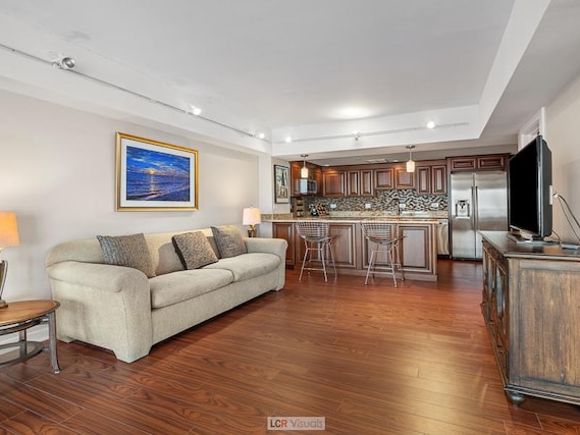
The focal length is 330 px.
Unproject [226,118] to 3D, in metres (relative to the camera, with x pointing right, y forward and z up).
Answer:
(-0.88, 4.68, 1.38)

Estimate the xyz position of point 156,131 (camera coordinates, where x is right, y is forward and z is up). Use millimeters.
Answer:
(-1587, 4012, 1020)

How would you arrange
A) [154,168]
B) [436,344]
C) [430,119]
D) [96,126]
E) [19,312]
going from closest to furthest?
[19,312] → [436,344] → [96,126] → [154,168] → [430,119]

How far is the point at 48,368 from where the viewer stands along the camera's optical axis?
2.42 meters

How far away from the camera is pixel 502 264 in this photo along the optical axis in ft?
6.77

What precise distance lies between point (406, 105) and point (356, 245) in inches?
86.9

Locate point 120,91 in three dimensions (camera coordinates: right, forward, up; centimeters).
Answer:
(-160, 319, 120)

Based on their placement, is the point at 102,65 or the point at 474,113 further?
the point at 474,113

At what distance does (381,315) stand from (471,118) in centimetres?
302

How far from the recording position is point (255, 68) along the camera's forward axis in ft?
10.9

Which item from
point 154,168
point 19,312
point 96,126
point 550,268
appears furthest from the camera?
point 154,168

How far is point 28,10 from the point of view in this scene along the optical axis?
2335 millimetres

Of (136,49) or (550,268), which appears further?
(136,49)

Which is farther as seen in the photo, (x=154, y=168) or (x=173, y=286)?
(x=154, y=168)

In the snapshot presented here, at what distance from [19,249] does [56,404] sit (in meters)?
1.43

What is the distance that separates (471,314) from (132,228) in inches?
146

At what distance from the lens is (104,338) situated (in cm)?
259

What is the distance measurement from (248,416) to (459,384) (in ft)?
4.28

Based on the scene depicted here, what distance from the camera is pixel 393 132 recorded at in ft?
16.4

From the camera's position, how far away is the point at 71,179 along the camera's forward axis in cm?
314

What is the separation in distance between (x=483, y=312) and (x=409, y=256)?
1.95m

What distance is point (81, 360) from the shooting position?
99.7 inches

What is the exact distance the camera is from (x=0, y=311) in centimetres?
224
